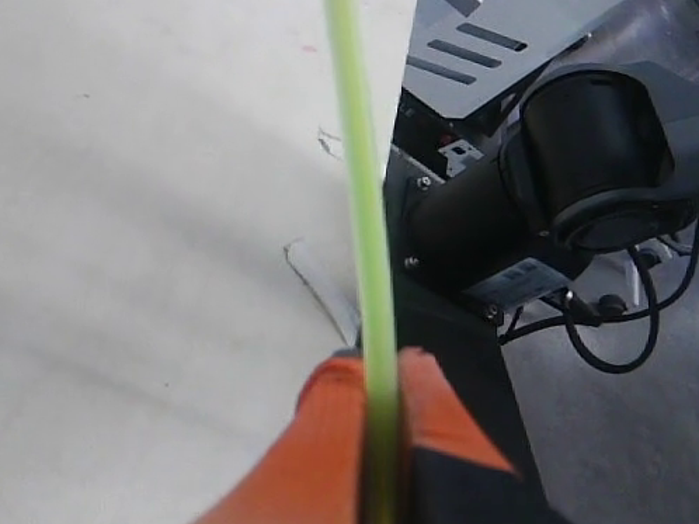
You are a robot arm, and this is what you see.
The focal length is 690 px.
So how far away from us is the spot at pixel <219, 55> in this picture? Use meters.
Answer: ~0.416 meters
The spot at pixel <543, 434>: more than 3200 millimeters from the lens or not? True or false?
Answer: False
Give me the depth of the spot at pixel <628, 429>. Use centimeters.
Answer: ~154.8 centimeters
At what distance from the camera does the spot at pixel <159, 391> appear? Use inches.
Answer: ~12.7 inches
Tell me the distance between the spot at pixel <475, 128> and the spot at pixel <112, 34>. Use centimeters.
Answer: ~104.0 centimeters
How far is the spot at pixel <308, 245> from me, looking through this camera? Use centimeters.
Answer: ~40.1 centimeters
